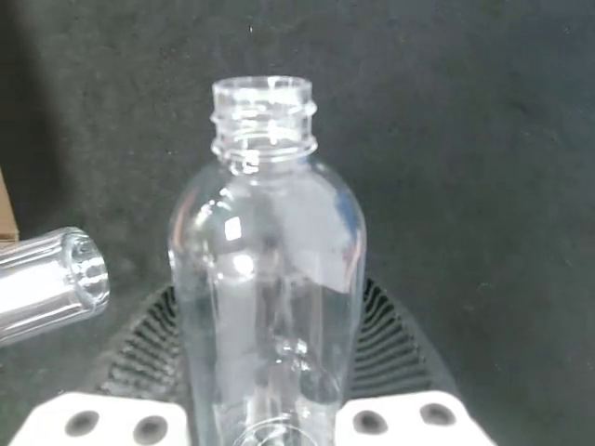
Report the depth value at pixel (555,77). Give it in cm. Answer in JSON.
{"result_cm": 21.6}
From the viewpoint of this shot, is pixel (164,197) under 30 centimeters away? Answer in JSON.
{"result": true}
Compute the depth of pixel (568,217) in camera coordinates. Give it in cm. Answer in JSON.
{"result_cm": 21.1}
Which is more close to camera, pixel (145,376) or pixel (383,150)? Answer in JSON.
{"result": "pixel (145,376)"}
